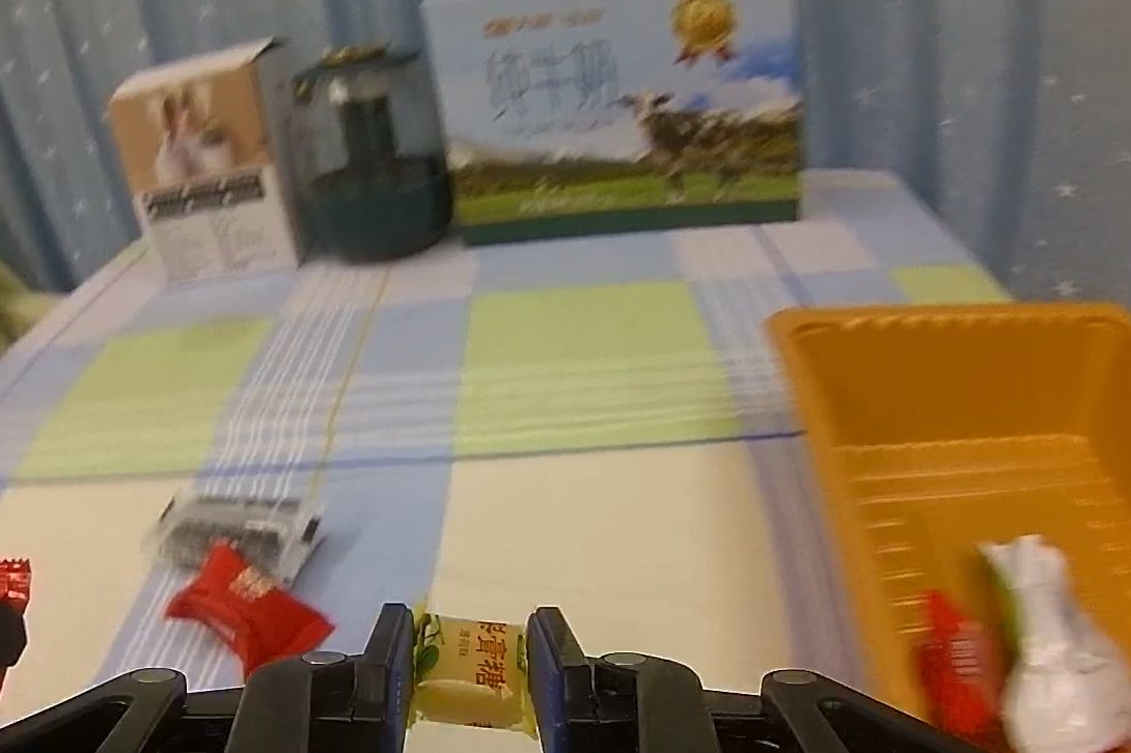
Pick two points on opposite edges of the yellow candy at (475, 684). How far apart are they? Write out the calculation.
Real span ≈ 1.9 cm
Opposite edges: (471, 727), (481, 621)
Apparent span = √((481 − 471)² + (727 − 621)²) = 106 px
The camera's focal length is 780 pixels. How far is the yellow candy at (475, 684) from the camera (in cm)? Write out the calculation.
Depth = focal length × real span ÷ apparent span = 780 × 1.9 ÷ 106 = 14.0 cm
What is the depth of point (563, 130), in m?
0.543
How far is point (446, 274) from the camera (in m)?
0.573
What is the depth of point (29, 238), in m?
1.276
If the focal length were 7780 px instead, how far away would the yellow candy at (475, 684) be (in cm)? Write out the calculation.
Depth = focal length × real span ÷ apparent span = 7780 × 1.9 ÷ 106 = 139.5 cm
